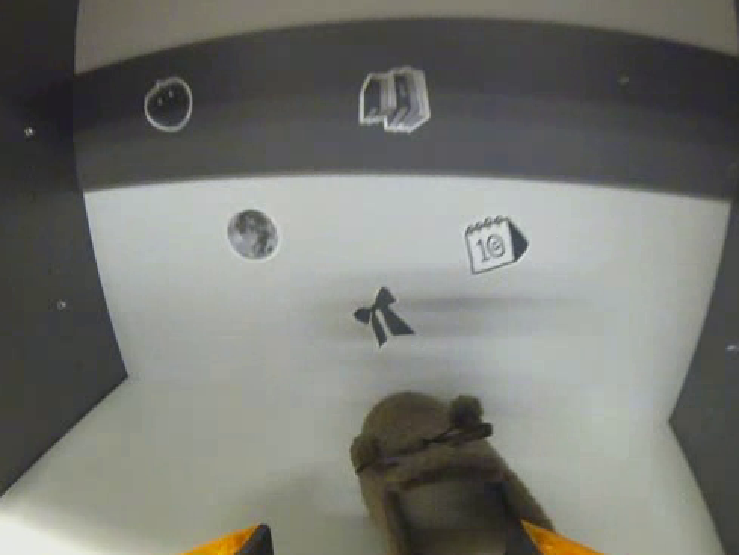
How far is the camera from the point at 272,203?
32.9 cm

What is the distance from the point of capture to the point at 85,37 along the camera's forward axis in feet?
0.981

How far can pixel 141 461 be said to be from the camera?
11.71 inches

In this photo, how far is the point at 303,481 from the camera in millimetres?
284

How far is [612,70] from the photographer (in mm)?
252

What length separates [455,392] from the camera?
13.92 inches

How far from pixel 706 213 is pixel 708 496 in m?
0.217

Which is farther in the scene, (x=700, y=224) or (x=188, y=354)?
(x=188, y=354)

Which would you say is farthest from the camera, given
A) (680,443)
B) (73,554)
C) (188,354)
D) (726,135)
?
(188,354)

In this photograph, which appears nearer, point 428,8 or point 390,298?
point 428,8

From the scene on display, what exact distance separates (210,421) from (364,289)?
0.556 ft

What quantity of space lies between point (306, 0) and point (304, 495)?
0.366 metres

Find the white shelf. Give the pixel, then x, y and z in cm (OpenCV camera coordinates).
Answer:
[207,443], at (-12.1, 13.6, 32.2)

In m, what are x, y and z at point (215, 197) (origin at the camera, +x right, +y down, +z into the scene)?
(-0.111, -0.068, 0.335)

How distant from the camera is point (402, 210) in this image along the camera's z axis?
31.3 cm

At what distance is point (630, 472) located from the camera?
0.278 m

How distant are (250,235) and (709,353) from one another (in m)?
0.346

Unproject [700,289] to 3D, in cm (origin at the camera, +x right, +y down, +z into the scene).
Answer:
(23.6, 0.2, 28.7)
